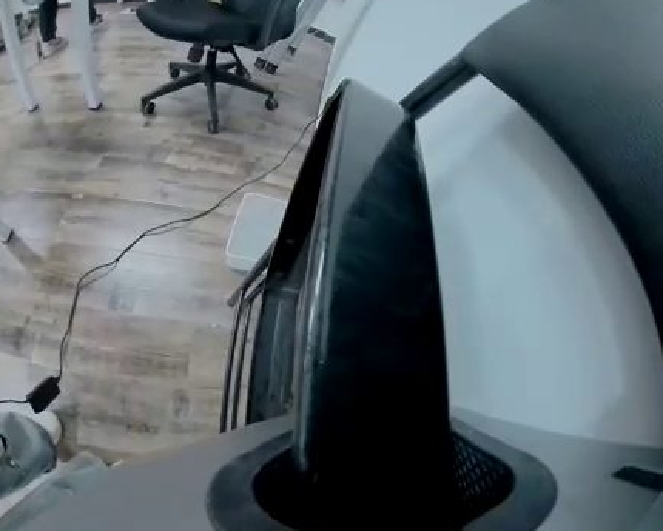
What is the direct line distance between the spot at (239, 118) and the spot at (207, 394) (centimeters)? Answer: 124.4 centimeters
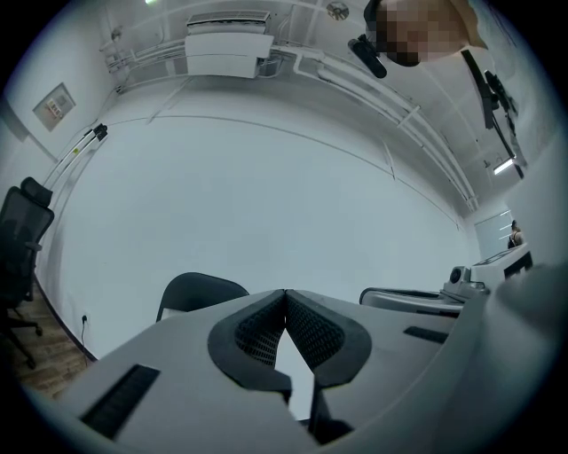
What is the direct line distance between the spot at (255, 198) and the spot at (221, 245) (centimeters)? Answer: 32.3 centimeters
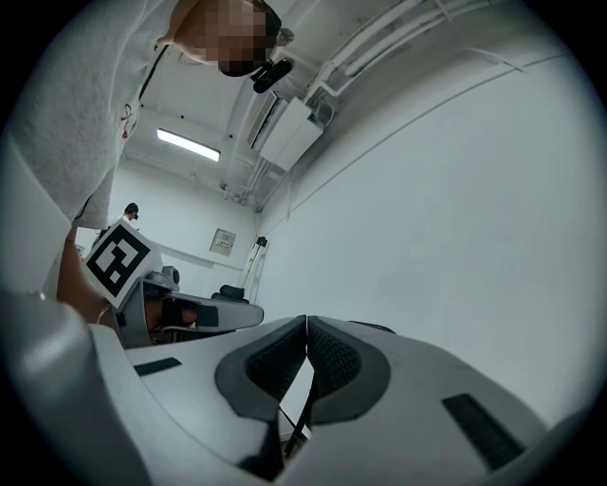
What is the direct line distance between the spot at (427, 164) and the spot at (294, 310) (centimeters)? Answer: 135.6 centimeters
